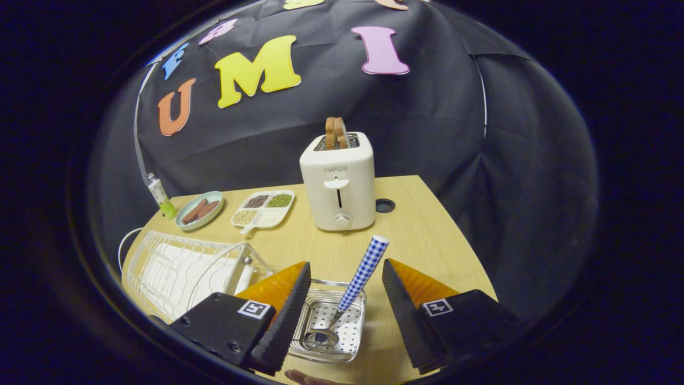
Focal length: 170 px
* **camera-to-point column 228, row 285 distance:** 5.3in
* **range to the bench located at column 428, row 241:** 10.6in
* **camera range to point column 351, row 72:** 15.6in
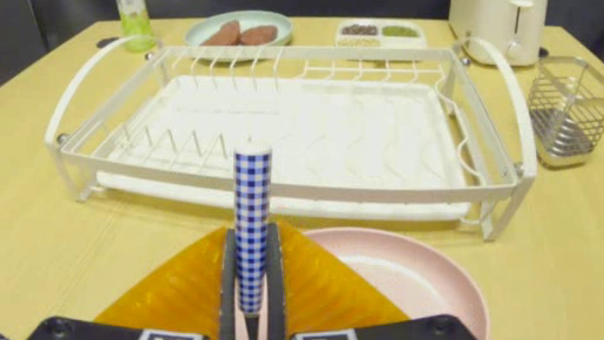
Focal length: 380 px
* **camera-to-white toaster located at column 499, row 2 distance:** 17.7in
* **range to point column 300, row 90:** 19.0in
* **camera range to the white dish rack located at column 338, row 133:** 16.1in
